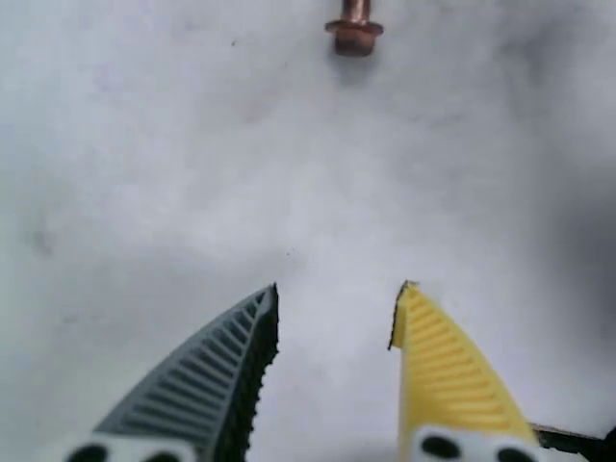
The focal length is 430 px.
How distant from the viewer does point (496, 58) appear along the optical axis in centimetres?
16.4

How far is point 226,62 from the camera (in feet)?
0.560

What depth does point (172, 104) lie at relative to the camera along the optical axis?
0.177 metres

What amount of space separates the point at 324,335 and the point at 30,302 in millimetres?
144

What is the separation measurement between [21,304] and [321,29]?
0.624 feet

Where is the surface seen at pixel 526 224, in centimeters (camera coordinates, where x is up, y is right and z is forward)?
(0.3, 9.1, 18.3)

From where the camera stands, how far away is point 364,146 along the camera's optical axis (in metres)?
0.177

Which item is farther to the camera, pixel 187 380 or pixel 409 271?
pixel 409 271

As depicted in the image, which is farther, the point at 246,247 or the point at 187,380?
the point at 246,247

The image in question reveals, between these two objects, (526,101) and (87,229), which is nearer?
(526,101)

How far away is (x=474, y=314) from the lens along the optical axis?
0.199 metres

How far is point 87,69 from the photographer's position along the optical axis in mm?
175

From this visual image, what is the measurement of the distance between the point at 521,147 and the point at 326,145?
77 mm

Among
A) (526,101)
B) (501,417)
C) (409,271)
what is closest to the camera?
(501,417)

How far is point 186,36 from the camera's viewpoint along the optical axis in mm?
169

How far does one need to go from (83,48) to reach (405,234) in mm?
152

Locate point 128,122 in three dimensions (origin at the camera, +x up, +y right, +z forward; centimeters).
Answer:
(4.5, -7.5, 18.1)

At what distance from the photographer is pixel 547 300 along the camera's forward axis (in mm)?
194

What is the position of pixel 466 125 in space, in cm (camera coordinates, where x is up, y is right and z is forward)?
(4.2, 6.2, 17.2)

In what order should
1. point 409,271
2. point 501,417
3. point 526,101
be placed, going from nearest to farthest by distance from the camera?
point 501,417 → point 526,101 → point 409,271

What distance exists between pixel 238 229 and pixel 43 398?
0.148 meters

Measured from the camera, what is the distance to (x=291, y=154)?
18.0 cm
